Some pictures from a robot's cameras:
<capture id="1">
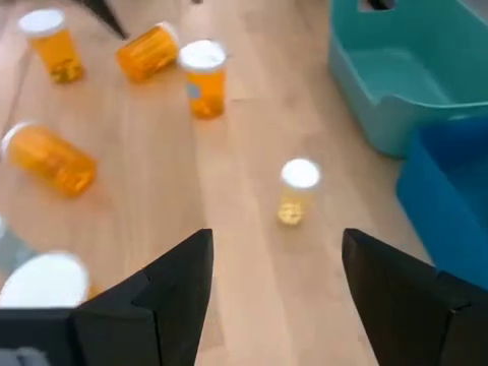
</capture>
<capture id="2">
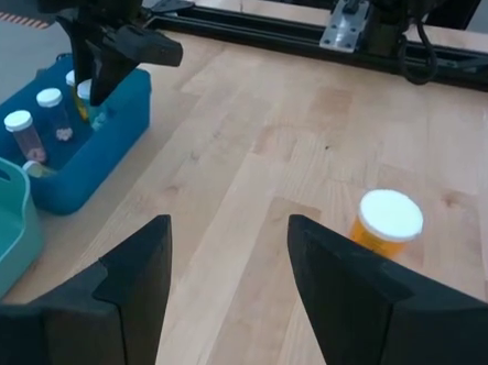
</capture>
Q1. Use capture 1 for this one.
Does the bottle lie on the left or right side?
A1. Left.

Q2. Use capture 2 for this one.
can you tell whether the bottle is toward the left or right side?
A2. Left.

